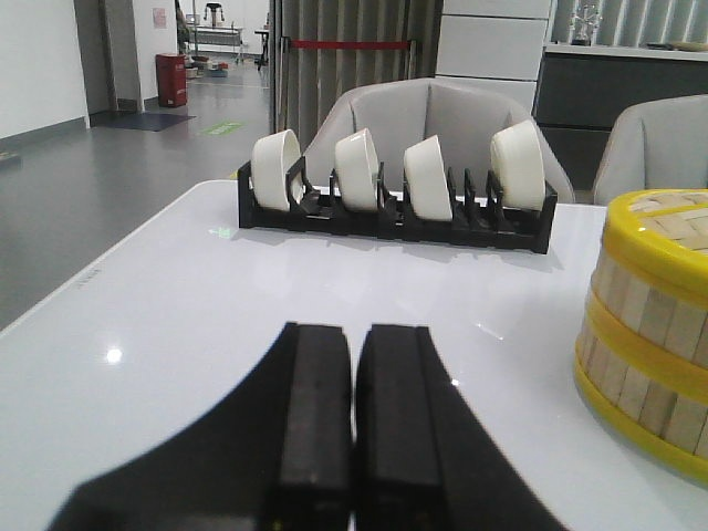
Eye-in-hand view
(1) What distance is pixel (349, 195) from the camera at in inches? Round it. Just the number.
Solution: 28
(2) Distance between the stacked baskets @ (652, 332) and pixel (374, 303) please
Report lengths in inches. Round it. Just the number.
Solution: 10
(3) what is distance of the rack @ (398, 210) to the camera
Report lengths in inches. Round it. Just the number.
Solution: 30
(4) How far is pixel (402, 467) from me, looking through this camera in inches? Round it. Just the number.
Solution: 3
